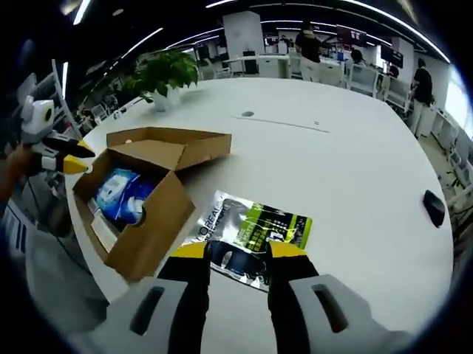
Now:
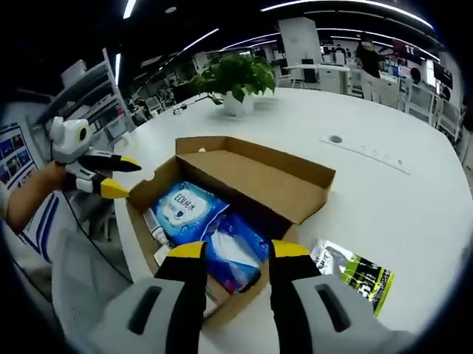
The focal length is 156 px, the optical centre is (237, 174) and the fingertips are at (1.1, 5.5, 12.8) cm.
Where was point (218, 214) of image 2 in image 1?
[131, 183]
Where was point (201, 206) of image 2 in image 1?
[123, 182]
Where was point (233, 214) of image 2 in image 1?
[145, 183]
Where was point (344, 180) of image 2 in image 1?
[248, 144]
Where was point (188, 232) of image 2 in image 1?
[114, 203]
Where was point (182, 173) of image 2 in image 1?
[113, 162]
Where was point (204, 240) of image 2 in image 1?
[122, 204]
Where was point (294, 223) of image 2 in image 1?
[170, 170]
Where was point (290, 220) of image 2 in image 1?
[169, 169]
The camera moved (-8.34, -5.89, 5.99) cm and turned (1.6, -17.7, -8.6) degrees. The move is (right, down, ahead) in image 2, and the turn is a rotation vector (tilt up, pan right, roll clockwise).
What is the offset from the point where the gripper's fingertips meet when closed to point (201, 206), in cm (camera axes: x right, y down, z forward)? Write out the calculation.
In image 1: (123, 182)
Lens distortion: too large to triangulate
Depth ≈ 25.4 cm
Right of the camera ≈ -6.1 cm
Down from the camera ≈ 5.5 cm
From the fingertips = (right, down, depth) − fingertips = (-6.1, 5.5, 25.4) − (1.1, 5.5, 12.8) = (-7.2, 0.0, 12.6) cm
Between the fingers? no
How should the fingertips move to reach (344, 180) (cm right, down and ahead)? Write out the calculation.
In image 1: (248, 144)
Lens distortion: too large to triangulate
Depth ≈ 27.1 cm
Right of the camera ≈ 22.3 cm
Down from the camera ≈ 1.3 cm
From the fingertips = (right, down, depth) − fingertips = (22.3, 1.3, 27.1) − (1.1, 5.5, 12.8) = (21.2, -4.2, 14.3) cm
Between the fingers? no
